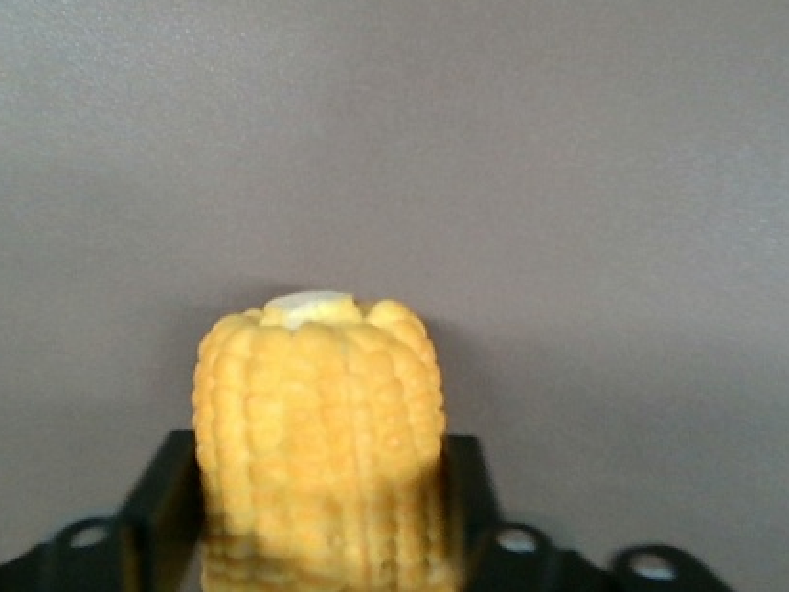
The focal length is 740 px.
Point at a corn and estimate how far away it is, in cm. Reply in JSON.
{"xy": [318, 401], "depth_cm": 13.9}
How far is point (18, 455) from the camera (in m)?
0.173
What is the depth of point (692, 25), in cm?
17.2
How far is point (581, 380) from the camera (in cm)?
17.2
